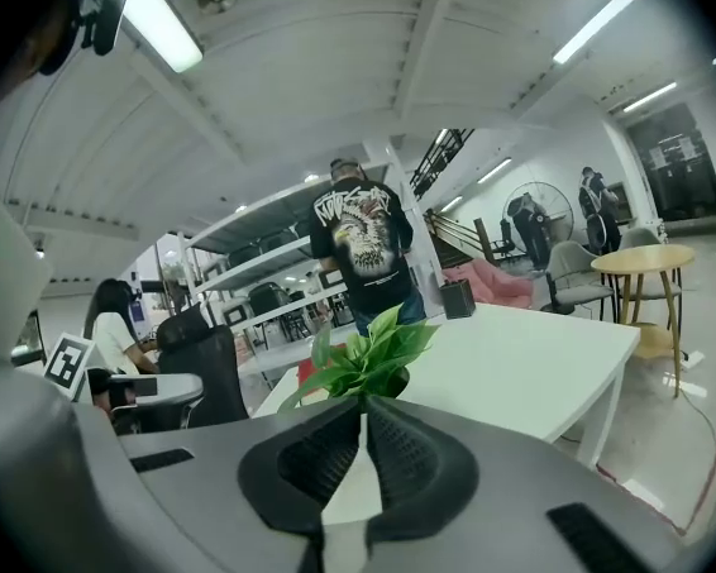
depth of the point at (488, 275):
1.74 meters
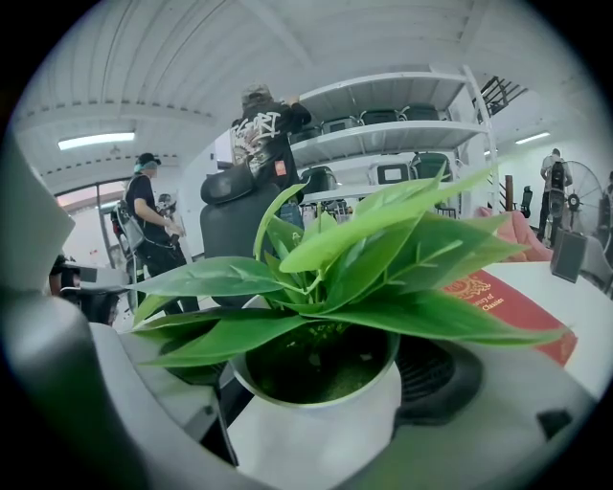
depth of the point at (189, 213):
3.12 meters
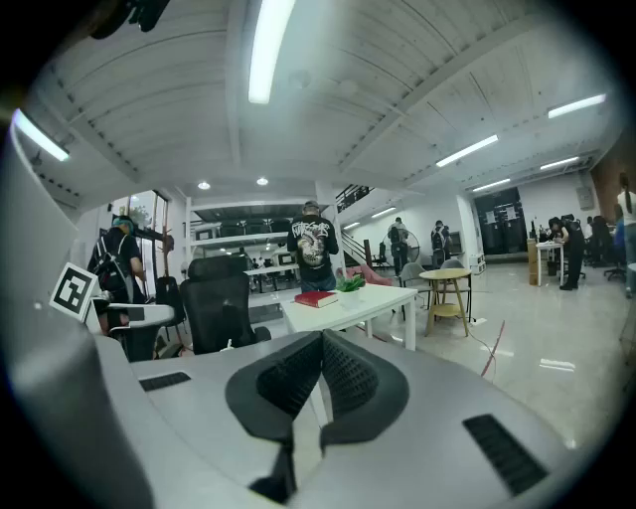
depth of the point at (275, 240):
2.28 meters
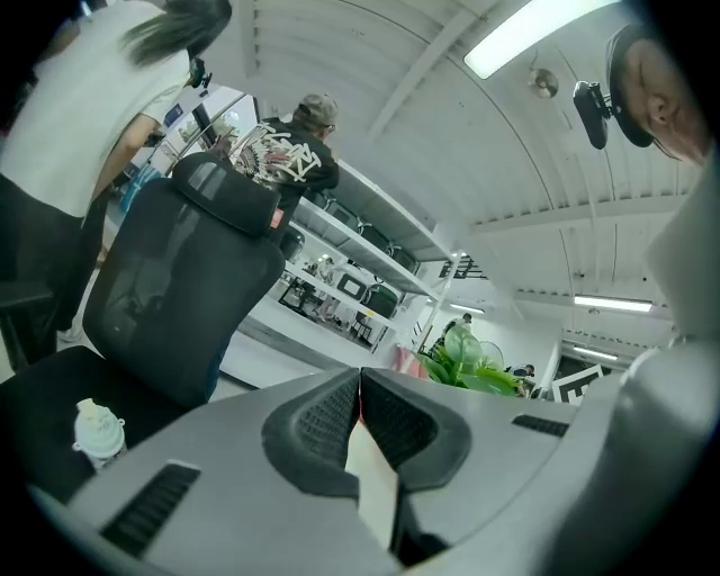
depth of the point at (271, 379):
1.20 meters
